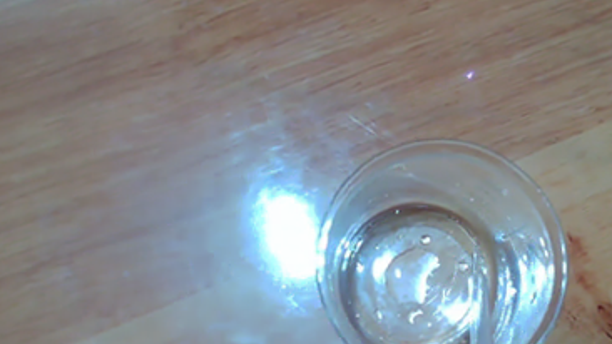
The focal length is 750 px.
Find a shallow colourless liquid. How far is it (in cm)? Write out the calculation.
Location: (427, 269)
Endpoints: (339, 269), (518, 298)
Size in the image = sqrt((518 - 339)**2 + (298 - 269)**2) = 181 px
Real size ~ 7.9 cm
Depth = focal length * real size / size in the image = 750 * 7.9 / 181 = 32.7 cm
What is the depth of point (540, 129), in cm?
34.7
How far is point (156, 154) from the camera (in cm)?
34.3
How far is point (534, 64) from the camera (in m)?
0.350
